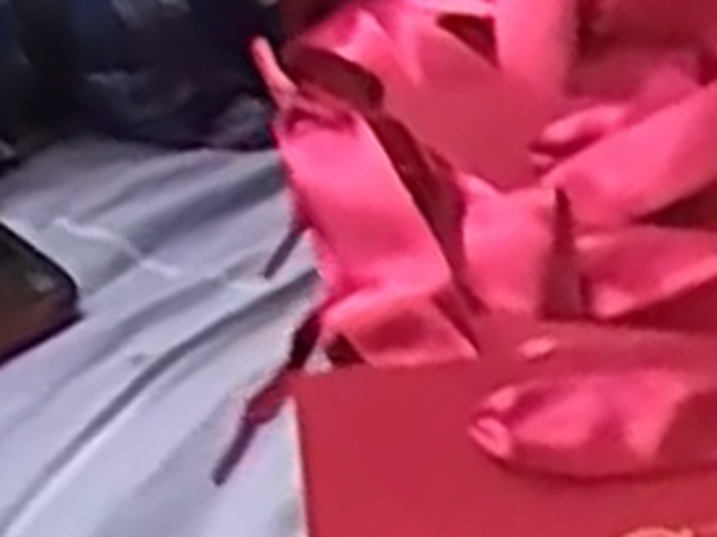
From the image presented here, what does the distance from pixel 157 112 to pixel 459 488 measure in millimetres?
230

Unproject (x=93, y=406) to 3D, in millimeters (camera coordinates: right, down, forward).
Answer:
(-69, 36, 525)

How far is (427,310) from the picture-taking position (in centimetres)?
43.1

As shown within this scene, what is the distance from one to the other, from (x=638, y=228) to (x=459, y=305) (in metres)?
0.06

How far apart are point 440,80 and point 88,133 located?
145 millimetres

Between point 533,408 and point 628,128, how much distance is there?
3.90 inches

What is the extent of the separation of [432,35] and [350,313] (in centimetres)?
10.4

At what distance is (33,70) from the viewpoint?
593 mm

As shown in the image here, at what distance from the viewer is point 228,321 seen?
1.851 feet

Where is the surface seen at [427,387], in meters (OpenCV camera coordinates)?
(0.014, 0.025, 0.424)

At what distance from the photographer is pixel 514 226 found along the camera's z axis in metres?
0.46

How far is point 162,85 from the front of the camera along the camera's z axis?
0.61 metres

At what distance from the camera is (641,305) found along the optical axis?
1.535 feet

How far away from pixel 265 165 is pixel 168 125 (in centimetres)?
3.4

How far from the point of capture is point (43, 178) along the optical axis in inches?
23.40

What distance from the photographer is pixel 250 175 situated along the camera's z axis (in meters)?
0.61

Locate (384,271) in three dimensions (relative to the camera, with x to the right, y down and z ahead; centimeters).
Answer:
(0.6, 0.1, 43.8)

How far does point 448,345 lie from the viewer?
42.8 centimetres
